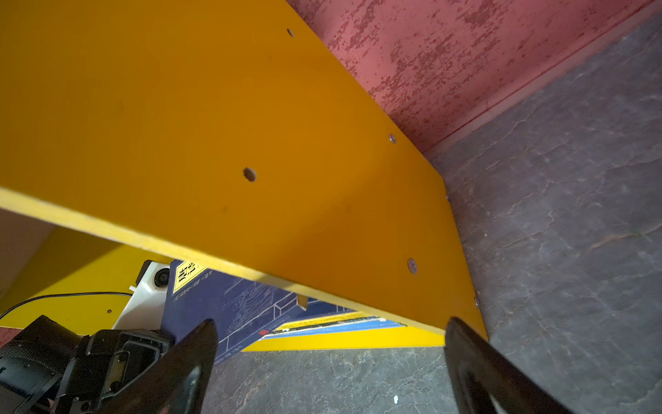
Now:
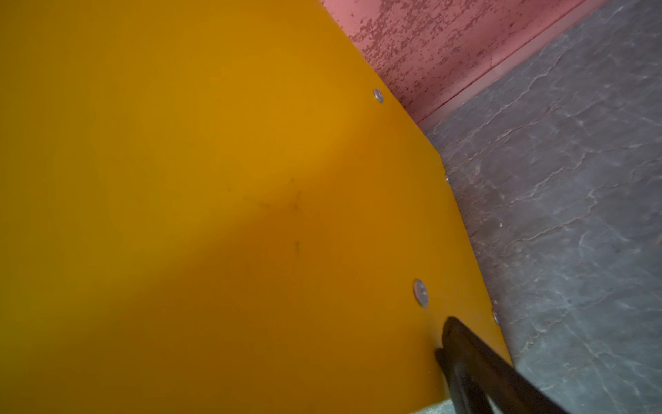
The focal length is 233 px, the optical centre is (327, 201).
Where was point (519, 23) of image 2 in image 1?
[507, 78]
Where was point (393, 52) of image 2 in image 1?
[406, 98]
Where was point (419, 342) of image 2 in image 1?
[409, 289]
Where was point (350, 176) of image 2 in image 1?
[372, 195]
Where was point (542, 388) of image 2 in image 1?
[507, 353]
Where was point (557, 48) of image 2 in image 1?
[534, 100]
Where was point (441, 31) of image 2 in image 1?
[444, 84]
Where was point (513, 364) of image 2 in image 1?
[489, 338]
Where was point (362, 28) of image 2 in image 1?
[382, 82]
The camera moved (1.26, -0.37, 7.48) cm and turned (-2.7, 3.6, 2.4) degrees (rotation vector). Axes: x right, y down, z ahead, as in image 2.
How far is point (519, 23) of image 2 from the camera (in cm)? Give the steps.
In image 1: (507, 78)
Lens distortion: small, but non-square pixels can throw off triangulation
Estimated depth ≈ 24.9 cm
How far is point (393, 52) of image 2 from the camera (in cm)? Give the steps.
In image 1: (406, 98)
Lens distortion: small, but non-square pixels can throw off triangulation
Estimated depth ≈ 25.5 cm
